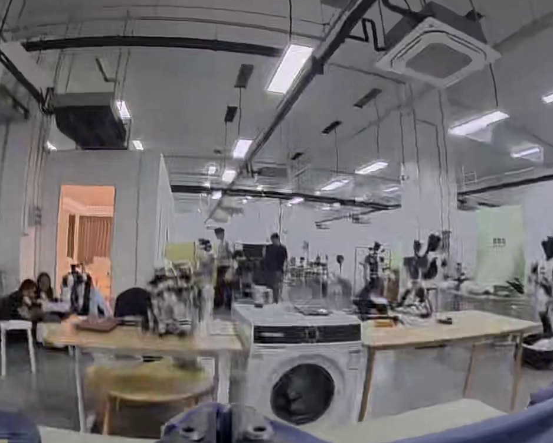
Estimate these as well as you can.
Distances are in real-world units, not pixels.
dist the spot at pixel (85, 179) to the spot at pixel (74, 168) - 35 centimetres
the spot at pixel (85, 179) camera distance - 572 centimetres
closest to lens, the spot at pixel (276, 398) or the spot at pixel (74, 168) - the spot at pixel (276, 398)
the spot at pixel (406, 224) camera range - 709 centimetres
